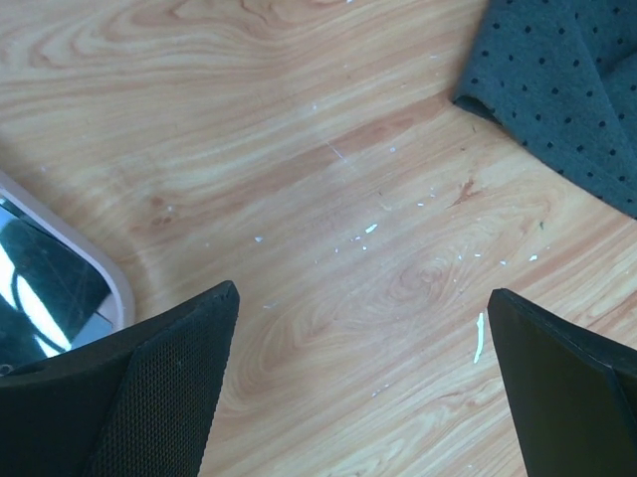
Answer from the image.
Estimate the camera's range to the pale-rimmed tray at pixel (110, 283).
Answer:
20.1 centimetres
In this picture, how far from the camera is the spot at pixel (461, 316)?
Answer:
28.1 centimetres
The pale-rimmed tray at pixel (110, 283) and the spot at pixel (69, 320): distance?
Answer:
4.1 centimetres
